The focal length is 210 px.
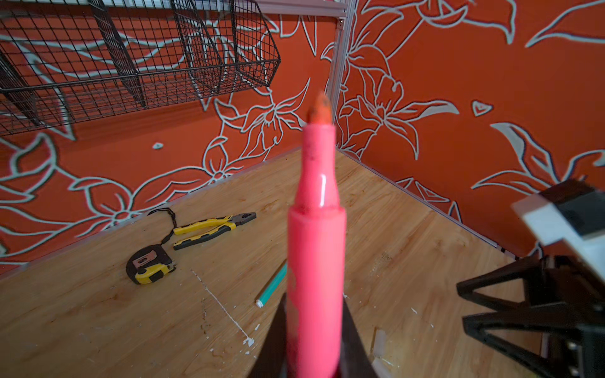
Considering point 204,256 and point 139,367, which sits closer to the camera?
point 139,367

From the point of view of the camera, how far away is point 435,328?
37.9cm

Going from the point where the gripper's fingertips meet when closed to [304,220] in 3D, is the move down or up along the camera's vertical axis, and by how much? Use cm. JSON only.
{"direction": "up", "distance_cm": 4.1}

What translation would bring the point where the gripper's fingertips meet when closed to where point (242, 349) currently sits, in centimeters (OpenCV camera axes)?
(-10.2, 19.5, 23.8)

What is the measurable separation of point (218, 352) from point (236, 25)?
555 mm

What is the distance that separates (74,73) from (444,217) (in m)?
0.833

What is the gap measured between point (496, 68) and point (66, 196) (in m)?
0.923

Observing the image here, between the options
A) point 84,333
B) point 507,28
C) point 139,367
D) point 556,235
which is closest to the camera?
point 556,235

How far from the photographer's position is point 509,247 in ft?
1.905

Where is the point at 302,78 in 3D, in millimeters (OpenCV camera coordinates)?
(-15, -308, 675)

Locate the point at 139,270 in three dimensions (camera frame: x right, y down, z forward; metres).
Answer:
(-0.296, 0.146, 0.373)

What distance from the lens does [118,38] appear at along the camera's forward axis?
261 millimetres

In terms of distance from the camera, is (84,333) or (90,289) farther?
(90,289)

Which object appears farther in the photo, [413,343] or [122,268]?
[122,268]

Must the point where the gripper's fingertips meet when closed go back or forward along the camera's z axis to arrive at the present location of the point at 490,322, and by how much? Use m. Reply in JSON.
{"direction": "forward", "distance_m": 0.096}

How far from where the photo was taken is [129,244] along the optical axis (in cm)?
44.1

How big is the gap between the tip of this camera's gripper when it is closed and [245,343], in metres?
0.324

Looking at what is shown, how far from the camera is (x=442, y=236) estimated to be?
0.537 metres

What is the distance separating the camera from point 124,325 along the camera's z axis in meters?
0.340

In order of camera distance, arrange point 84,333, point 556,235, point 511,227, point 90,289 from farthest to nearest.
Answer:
point 511,227, point 90,289, point 84,333, point 556,235

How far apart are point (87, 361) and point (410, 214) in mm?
682

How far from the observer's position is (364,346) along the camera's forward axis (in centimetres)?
35.0

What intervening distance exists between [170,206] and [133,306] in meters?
0.221

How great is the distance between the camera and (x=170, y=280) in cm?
39.7

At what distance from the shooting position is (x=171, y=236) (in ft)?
1.509

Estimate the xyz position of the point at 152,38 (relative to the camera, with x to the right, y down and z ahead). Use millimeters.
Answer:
(-279, -241, 381)

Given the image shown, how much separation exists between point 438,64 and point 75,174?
2.731 feet
